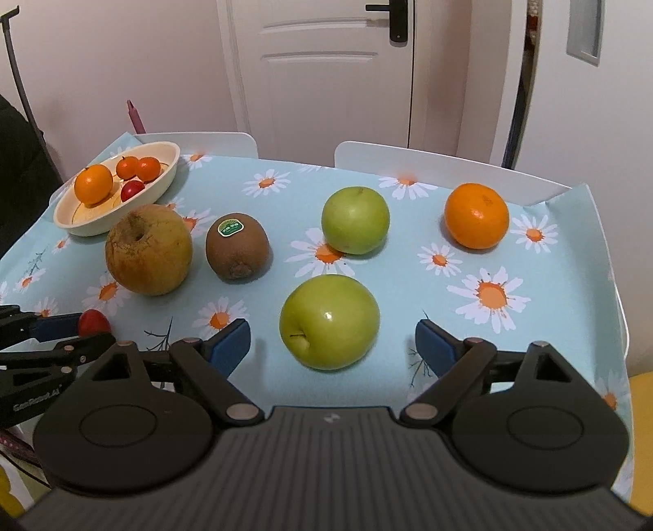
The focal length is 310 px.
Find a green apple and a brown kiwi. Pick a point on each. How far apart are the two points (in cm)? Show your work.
Green apple: at (329, 320), depth ≈ 14.5 cm
Brown kiwi: at (236, 246), depth ≈ 20.9 cm
Offset across the image ≈ 7.6 cm
Depth offset = 20.9 - 14.5 = 6.4 cm
Straight-line distance = √(offset across the image² + depth offset²) = √(7.6² + 6.4²) = 9.9 cm
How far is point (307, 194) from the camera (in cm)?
30.7
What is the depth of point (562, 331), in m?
0.17
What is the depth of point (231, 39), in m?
1.05
